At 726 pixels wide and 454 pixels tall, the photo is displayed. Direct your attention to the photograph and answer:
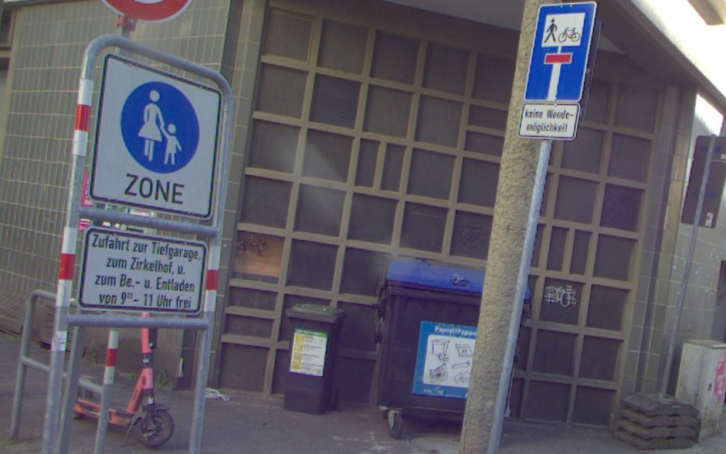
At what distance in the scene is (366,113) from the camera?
741cm

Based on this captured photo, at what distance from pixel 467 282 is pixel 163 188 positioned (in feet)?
11.0

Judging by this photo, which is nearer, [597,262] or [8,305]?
[597,262]

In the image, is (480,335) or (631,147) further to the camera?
(631,147)

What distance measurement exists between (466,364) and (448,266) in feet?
2.84

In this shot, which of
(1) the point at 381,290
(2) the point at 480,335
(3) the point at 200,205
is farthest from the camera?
(1) the point at 381,290

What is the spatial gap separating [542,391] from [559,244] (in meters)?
1.45

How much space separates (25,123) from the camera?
31.1 feet

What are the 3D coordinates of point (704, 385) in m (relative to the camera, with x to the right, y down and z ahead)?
(3.55, 1.59, 7.45)

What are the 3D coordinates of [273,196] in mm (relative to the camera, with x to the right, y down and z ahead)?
(-820, -273, 7416)

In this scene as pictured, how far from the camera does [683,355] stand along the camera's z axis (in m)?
7.96

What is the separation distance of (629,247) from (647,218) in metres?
0.34

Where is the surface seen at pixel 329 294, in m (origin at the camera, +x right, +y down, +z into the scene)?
(-0.30, 0.62, 7.31)

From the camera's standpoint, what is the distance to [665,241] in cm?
755

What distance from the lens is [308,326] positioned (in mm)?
6864

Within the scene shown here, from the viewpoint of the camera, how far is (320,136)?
24.3ft

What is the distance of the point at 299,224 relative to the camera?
737 centimetres

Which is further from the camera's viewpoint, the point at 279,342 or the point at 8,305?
the point at 8,305

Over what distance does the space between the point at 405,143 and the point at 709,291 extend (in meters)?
4.08

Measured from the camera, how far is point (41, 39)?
30.9 ft

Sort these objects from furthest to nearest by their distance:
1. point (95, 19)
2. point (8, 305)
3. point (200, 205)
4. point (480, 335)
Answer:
point (8, 305) → point (95, 19) → point (480, 335) → point (200, 205)

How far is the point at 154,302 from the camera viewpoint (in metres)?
3.44

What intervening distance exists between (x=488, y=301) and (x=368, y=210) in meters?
1.78
